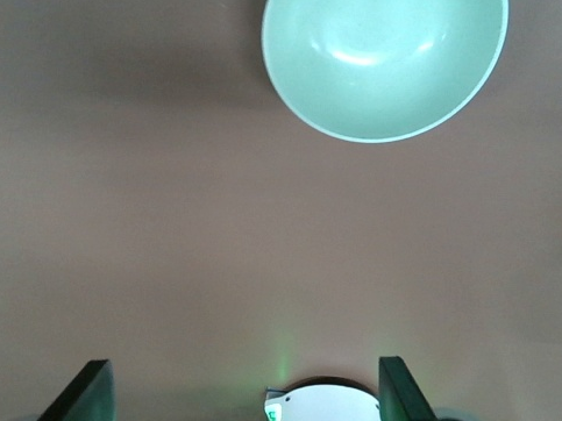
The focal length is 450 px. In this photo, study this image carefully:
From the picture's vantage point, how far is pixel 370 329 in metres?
0.52

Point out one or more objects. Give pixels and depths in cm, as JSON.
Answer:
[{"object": "green bowl", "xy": [385, 29], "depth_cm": 29.0}]

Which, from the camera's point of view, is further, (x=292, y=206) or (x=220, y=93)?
(x=292, y=206)

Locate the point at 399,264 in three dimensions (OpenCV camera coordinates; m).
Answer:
(0.117, 0.053, 0.447)

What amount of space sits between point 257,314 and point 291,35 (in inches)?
13.08

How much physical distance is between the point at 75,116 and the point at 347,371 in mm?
443

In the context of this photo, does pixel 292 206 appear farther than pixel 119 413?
No

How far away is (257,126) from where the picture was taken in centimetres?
35.4

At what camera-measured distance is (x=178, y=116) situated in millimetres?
353

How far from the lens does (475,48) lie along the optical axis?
26.9cm

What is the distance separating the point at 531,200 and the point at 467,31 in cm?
17.8

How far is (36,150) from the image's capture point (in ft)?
1.27

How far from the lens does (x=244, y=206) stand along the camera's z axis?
1.350 feet

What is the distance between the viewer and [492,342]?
52.1 cm

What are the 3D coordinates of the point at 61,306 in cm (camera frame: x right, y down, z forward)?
(-26.2, 11.4, 53.5)

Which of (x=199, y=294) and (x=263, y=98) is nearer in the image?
(x=263, y=98)

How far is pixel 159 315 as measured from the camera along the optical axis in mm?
536

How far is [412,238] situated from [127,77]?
0.28m
